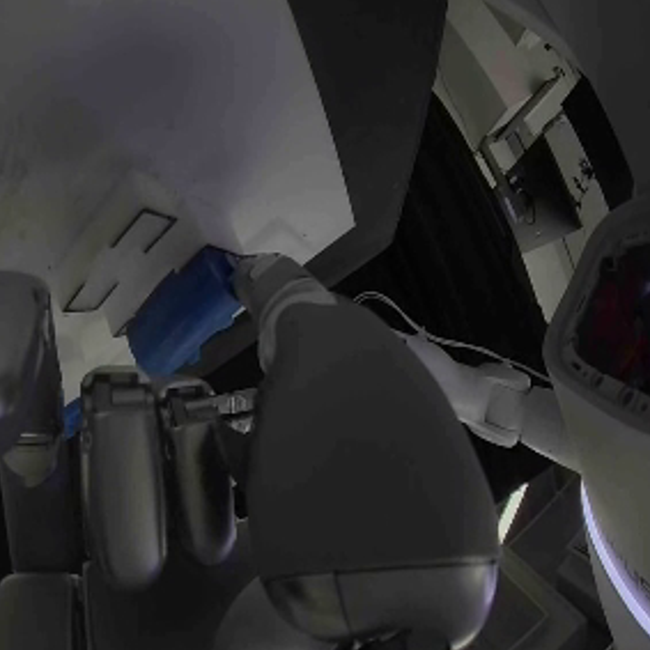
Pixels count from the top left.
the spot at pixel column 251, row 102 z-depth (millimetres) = 99
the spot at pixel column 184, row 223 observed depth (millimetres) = 108
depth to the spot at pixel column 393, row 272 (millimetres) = 1358
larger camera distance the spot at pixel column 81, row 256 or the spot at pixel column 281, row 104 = spot at pixel column 281, row 104
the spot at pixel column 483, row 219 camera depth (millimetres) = 1288
